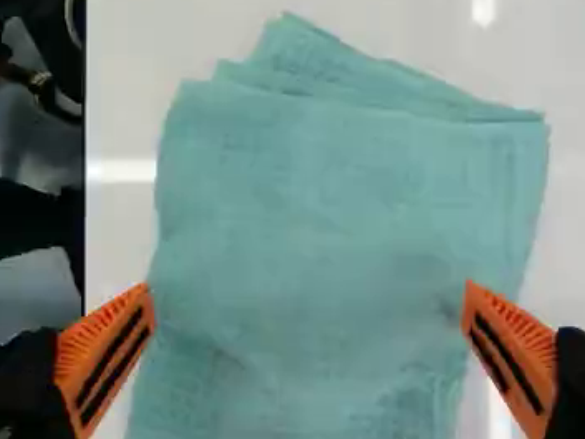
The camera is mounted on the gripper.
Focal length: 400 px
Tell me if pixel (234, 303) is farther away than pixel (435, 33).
No.

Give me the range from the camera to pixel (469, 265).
About 18.8 centimeters.

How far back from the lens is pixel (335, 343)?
About 18.5 centimeters.

